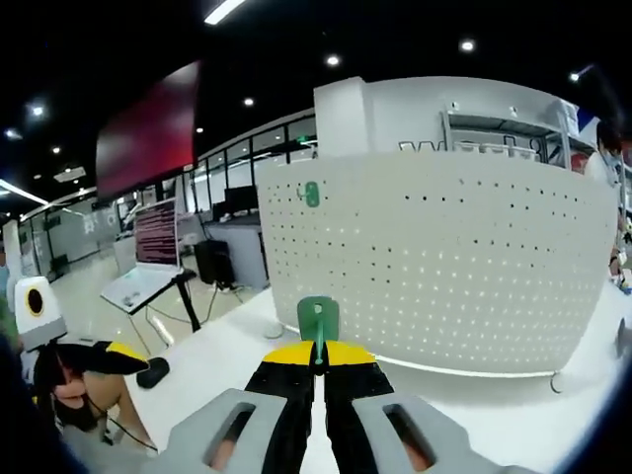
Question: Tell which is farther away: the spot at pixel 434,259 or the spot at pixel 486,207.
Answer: the spot at pixel 434,259

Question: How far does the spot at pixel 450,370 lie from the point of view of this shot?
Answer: 11.1 in

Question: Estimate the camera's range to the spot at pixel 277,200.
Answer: 15.3 in

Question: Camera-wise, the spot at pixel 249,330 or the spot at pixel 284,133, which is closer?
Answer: the spot at pixel 249,330

